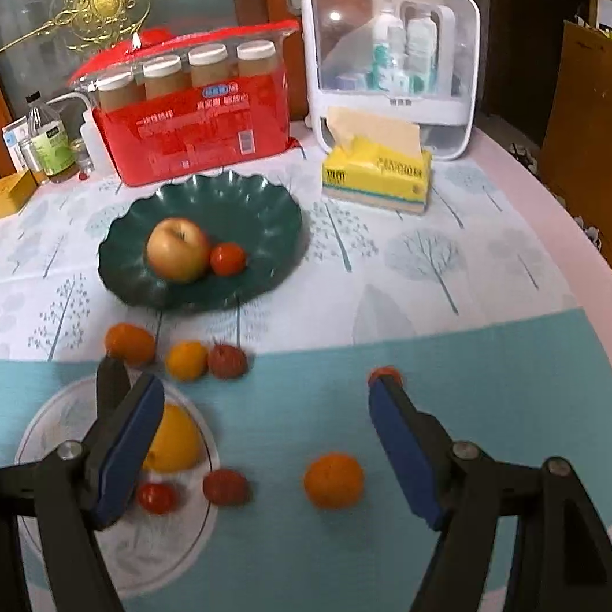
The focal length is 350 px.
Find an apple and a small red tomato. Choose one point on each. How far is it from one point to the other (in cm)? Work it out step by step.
Apple: at (177, 248), depth ≈ 32.9 cm
Small red tomato: at (228, 259), depth ≈ 35.1 cm
Gap in the image plane ≈ 4.9 cm
Depth gap = 35.1 - 32.9 = 2.2 cm
Straight-line distance = √(gap in the image plane² + depth gap²) = √(4.9² + 2.2²) = 5.4 cm
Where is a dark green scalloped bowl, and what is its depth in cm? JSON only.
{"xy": [264, 210], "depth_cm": 43.1}
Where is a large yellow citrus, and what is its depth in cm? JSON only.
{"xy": [175, 438], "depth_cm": 21.8}
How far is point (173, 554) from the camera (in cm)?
19.3
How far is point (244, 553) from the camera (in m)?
0.192
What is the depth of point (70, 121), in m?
0.577
